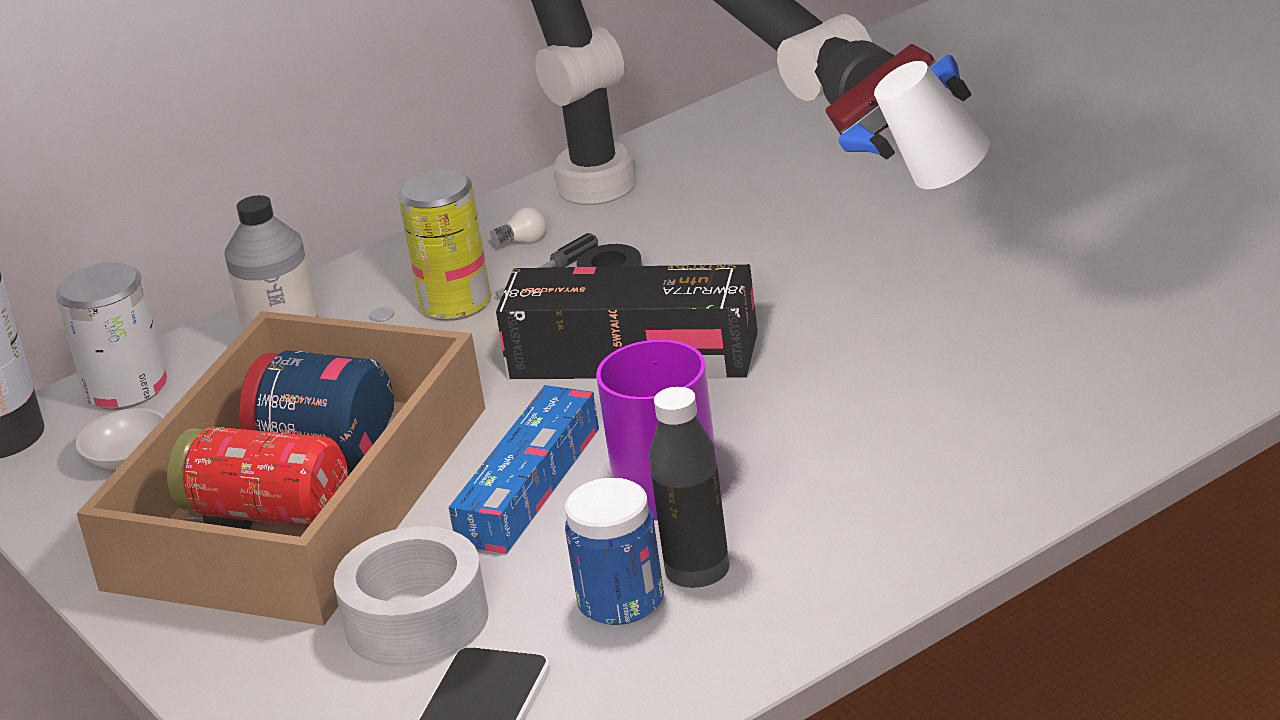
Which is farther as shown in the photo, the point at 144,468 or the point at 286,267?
the point at 286,267

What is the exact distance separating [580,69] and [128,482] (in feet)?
2.027

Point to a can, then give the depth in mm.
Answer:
(444, 244), 2253 mm

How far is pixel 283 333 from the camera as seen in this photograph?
7.197 ft

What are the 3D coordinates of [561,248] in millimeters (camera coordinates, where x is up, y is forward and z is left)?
(102, 2352, 72)

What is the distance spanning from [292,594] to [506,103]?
1.053 meters

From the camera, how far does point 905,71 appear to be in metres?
2.005

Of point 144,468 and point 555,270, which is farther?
point 555,270

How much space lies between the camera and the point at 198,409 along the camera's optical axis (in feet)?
6.905

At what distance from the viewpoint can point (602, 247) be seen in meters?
2.339

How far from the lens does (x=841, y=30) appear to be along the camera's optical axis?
7.208ft

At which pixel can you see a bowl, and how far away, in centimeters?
(116, 436), 218.8 centimeters

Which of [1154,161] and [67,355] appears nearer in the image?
[1154,161]

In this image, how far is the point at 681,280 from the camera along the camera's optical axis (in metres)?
2.172

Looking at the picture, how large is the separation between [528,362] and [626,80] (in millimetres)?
841

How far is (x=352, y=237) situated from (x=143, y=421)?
0.664 m

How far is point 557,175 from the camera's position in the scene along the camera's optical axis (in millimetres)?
2456

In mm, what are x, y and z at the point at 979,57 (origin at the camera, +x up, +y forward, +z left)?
(308, 2619, -346)

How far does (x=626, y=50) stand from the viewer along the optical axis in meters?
2.945
